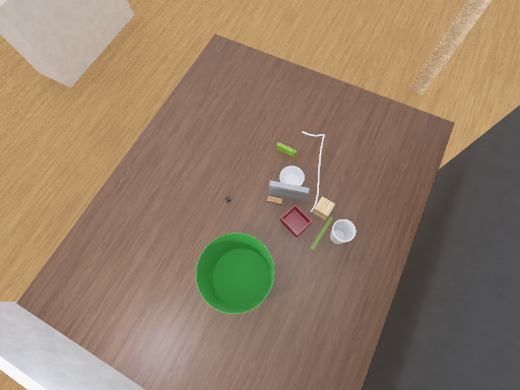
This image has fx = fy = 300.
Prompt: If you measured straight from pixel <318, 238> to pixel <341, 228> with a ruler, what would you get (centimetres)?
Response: ~9 cm

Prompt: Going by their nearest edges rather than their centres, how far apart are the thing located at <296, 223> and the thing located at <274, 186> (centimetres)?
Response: ~3 cm

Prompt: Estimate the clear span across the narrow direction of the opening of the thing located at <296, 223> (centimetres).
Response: ~6 cm

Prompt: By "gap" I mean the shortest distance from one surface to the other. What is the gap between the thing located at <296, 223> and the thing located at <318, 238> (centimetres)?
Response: ~4 cm

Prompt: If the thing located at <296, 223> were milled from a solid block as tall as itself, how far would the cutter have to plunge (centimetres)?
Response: ~3 cm

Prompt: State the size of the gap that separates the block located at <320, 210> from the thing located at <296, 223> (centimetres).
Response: ~3 cm

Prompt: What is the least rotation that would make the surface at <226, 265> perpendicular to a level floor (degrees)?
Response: ~90 deg

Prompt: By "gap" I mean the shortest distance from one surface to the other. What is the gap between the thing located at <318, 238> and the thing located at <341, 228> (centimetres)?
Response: ~2 cm

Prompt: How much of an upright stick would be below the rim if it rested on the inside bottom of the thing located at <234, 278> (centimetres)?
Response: ~17 cm

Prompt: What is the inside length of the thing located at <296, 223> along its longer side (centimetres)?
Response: ~7 cm

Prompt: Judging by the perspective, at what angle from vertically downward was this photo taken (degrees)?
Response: ~20 deg

